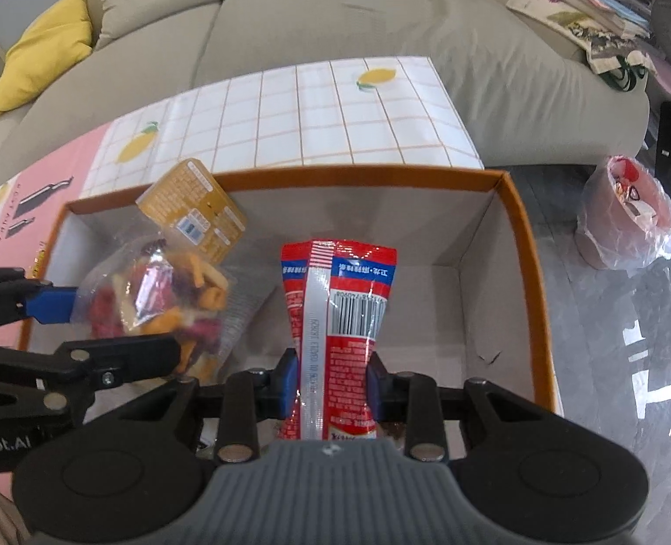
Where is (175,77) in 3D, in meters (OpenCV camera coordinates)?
(-0.289, -0.357, 0.466)

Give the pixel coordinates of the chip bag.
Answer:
[163,301]

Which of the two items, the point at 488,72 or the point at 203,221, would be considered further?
the point at 488,72

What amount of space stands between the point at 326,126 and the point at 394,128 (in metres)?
0.075

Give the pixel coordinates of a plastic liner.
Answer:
(626, 214)

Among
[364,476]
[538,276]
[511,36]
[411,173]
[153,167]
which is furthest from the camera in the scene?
[511,36]

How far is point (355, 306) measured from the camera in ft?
0.458

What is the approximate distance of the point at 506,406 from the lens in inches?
2.95

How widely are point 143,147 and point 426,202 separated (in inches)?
15.19

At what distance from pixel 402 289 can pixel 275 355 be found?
0.110 m

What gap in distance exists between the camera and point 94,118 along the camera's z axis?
442 mm

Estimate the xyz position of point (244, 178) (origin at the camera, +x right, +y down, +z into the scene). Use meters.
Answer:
(-0.049, -0.051, 0.168)

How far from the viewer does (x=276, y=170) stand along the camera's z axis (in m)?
0.163

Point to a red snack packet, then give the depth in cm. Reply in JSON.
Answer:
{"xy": [338, 310], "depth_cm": 13.9}

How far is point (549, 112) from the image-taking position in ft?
1.614

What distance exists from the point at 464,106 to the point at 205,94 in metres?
0.431

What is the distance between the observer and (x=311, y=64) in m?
0.409

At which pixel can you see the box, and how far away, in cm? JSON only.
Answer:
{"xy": [519, 231], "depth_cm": 14.4}

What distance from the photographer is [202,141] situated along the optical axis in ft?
1.155

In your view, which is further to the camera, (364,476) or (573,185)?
(573,185)

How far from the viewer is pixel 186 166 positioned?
0.147 m
